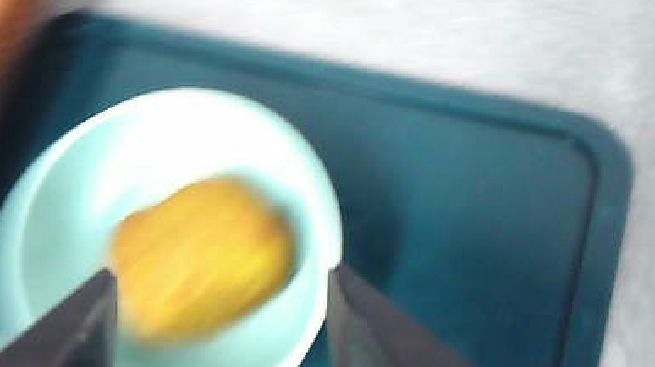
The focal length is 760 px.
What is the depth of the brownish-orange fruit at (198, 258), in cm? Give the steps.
Physical span ≈ 4.9 cm
Opposite edges: (167, 198), (231, 321)
Span in the image = √((231 - 167)² + (321 - 198)²) = 139 px
Depth = focal length · physical span / span in the image = 760 · 4.9 / 139 = 26.8 cm
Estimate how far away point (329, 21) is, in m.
0.35
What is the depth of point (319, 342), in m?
0.29
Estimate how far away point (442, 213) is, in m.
0.30
